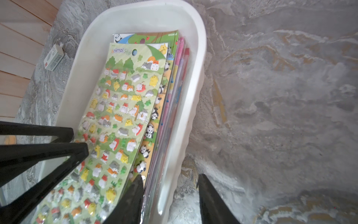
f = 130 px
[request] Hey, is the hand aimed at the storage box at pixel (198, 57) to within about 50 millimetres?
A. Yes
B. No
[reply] B
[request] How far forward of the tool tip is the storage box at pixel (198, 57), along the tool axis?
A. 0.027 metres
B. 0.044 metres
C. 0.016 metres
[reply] B
